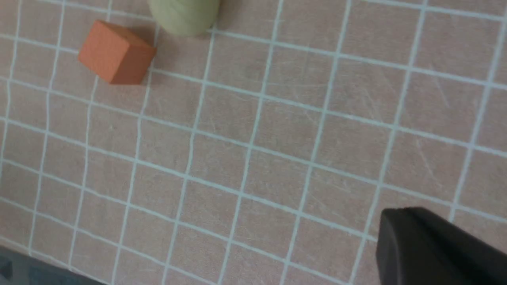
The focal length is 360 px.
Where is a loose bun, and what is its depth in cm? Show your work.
Position in the image: (184, 16)
Edge pixels: (153, 18), (216, 18)
Apparent span = 216 - 153 = 63 px
Physical span ~ 4.6 cm
Depth = focal length * physical span / apparent span = 360 * 4.6 / 63 = 26.3 cm
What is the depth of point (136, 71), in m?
0.292
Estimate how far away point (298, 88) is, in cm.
26.6
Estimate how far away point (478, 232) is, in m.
0.237
